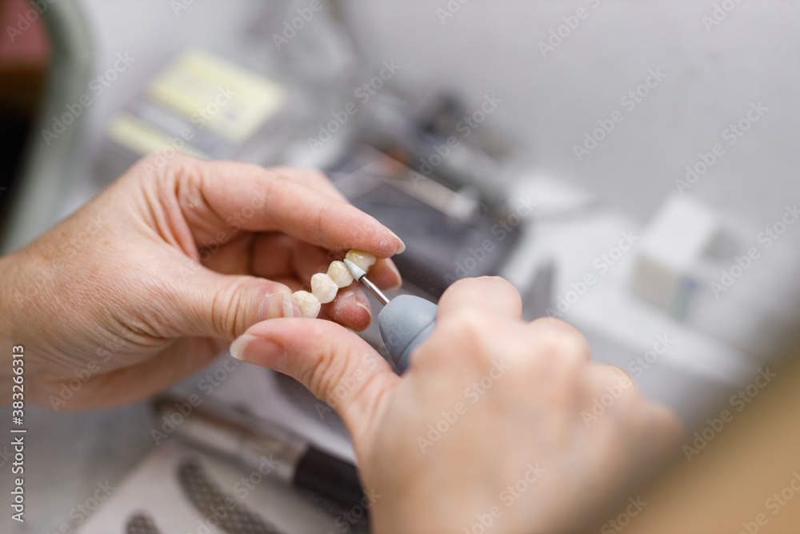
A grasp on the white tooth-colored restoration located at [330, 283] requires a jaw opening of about 0.3 in.
